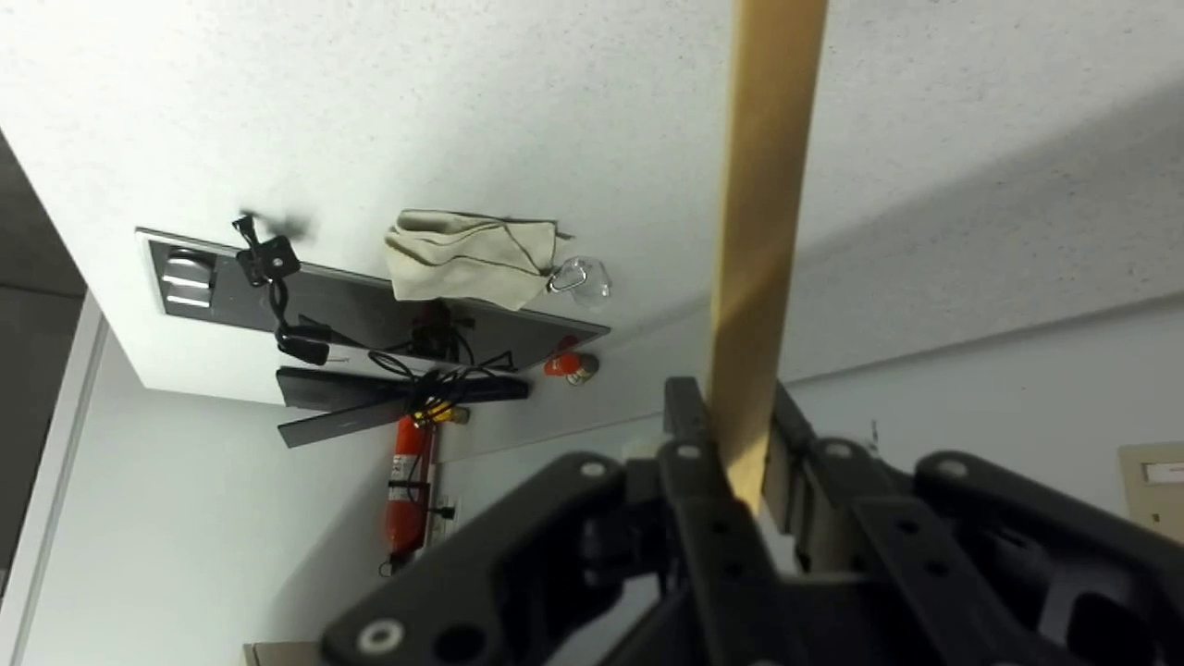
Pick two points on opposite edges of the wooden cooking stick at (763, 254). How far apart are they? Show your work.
Actual size ~ 1.4 cm
Opposite edges: (717, 250), (792, 258)
Apparent size = sqrt((792 - 717)**2 + (258 - 250)**2) = 75 px
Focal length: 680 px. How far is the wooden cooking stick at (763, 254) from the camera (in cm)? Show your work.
Depth = focal length * actual size / apparent size = 680 * 1.4 / 75 = 12.7 cm
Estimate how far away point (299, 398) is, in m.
1.350
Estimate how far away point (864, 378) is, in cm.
56.0
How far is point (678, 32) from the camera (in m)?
0.345
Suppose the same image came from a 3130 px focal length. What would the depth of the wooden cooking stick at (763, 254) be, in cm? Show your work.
Depth = focal length * actual size / apparent size = 3130 * 1.4 / 75 = 58.4 cm
